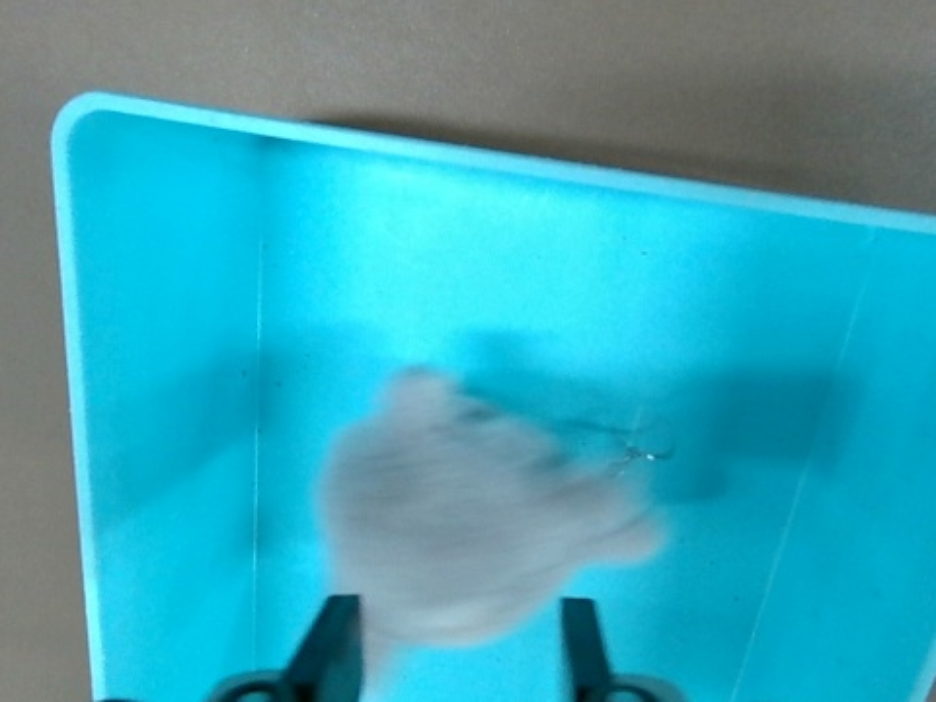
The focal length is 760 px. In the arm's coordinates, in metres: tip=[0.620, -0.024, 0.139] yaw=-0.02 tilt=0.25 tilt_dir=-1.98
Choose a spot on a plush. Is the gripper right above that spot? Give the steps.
Plush: pixel (461, 527)
Going straight down, the gripper lands at: (508, 446)
Gap right in the image ≈ -0.014 m
Gap up in the image ≈ -0.018 m
Image right, in the arm's axes = (cos(yaw), sin(yaw)) = (cos(-0.02), sin(-0.02)) = (1.000, -0.020)
Image up, in the arm's axes = (-sin(yaw), cos(yaw)) = (0.020, 1.000)
Move = gap right · image right + gap up · image up = -0.014 · (1.000, -0.020) + (-0.018) · (0.020, 1.000) = (-0.014, -0.018) m
Goal = tip + move = (0.620, -0.024) + (-0.014, -0.018) = (0.606, -0.042) m
Length of the move = √((-0.014)² + (-0.018)²) = 0.023 m
Lined up (within 0.02 m)? 0.023 ≥ 0.02, so no
